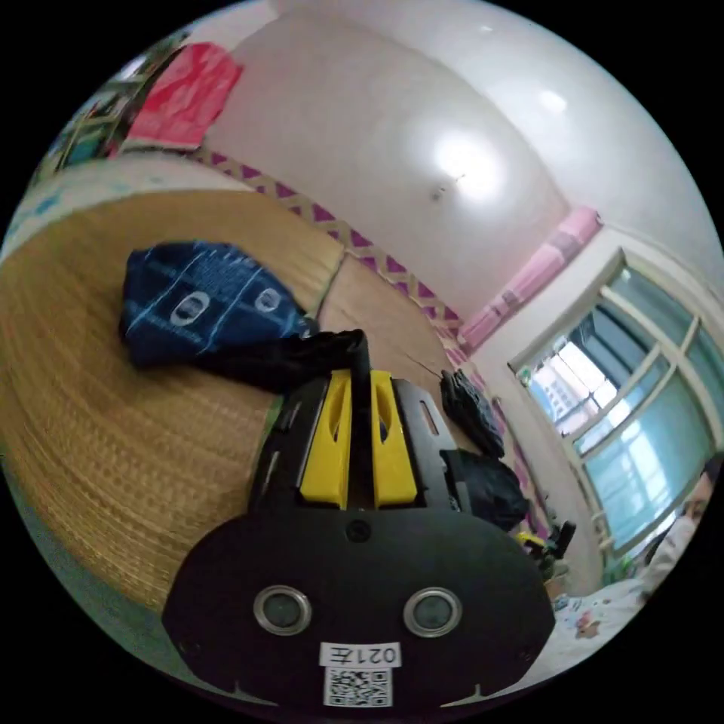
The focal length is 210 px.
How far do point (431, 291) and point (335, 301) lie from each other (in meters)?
1.327

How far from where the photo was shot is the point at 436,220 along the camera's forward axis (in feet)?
4.448

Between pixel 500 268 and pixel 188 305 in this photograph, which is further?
pixel 500 268

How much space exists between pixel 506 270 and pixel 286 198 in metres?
1.891

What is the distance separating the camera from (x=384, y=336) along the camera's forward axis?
77.2 centimetres

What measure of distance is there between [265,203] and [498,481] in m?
1.842

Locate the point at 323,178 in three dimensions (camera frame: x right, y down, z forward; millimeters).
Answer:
(-313, -1374, 1167)

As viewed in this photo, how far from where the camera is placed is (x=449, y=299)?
70.23 inches

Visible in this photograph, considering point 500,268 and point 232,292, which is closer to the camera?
point 232,292

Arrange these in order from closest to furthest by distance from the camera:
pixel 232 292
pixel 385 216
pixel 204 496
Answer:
pixel 204 496, pixel 232 292, pixel 385 216

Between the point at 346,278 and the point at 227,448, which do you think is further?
the point at 346,278

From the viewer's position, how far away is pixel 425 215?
4.382 feet

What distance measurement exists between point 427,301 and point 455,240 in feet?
1.908

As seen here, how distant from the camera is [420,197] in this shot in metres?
1.250

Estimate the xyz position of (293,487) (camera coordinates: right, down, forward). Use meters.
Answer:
(-0.024, 0.039, 0.061)

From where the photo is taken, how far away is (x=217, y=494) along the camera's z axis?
168 millimetres

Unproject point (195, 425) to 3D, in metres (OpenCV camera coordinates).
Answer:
(-0.199, 0.068, 0.196)

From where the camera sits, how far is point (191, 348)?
0.206 metres

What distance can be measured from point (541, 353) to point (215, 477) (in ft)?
6.313

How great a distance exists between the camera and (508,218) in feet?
4.075

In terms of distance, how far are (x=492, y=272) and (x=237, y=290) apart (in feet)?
6.390

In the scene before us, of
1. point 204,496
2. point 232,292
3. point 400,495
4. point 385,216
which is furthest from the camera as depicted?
point 385,216

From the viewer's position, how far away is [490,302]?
169.3 cm
